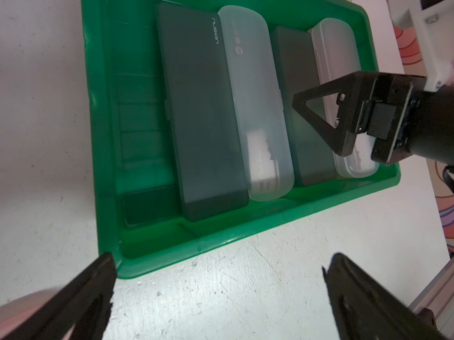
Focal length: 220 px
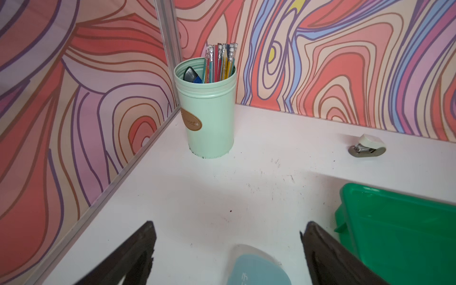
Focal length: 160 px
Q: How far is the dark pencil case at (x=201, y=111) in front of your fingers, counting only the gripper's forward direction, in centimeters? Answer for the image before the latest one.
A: 14.1 centimetres.
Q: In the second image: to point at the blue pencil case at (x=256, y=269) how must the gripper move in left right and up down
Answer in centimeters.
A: 3.5 centimetres right / 13.7 centimetres down.
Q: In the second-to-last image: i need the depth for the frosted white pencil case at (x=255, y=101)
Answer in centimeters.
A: 25.4 centimetres.
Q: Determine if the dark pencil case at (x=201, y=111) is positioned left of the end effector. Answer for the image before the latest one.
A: Yes.
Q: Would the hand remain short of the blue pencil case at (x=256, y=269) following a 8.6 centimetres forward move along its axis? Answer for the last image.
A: No.
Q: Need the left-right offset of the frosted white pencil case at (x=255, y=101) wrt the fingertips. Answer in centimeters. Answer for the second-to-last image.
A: 4.1 centimetres right.
